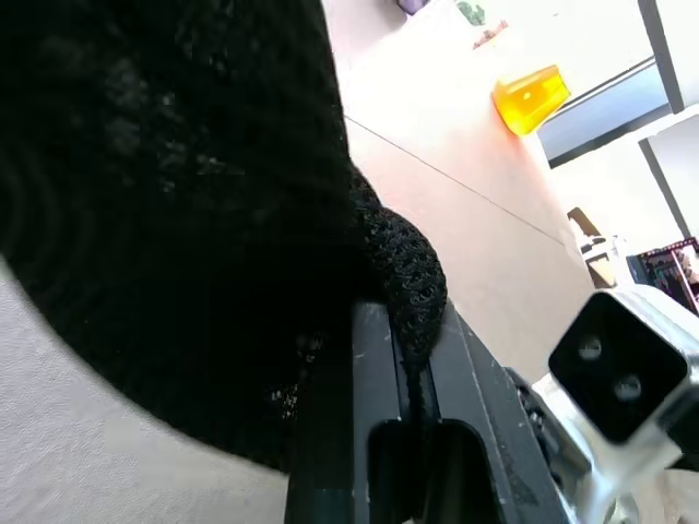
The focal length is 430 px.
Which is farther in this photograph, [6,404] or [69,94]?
[6,404]

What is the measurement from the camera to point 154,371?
0.077 m

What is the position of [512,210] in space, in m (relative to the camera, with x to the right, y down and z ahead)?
(0.191, -0.064, 0.505)

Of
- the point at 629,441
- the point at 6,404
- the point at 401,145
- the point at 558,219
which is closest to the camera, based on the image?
the point at 6,404

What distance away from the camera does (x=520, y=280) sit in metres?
0.429

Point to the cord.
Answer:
[406,274]

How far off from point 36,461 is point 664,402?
0.177 metres

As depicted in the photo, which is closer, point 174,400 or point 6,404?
point 174,400

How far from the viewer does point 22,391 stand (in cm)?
11.2

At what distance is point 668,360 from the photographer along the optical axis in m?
0.128

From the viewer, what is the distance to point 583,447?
0.144 meters

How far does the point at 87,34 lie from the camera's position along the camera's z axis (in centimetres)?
6.1

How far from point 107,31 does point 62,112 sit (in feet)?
0.047

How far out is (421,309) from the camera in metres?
0.068

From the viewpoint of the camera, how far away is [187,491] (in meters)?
0.132

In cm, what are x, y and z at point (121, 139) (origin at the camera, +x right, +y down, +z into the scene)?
(-3.7, -2.0, 6.9)

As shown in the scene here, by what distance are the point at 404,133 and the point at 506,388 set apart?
0.327 metres

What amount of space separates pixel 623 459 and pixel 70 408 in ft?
0.554
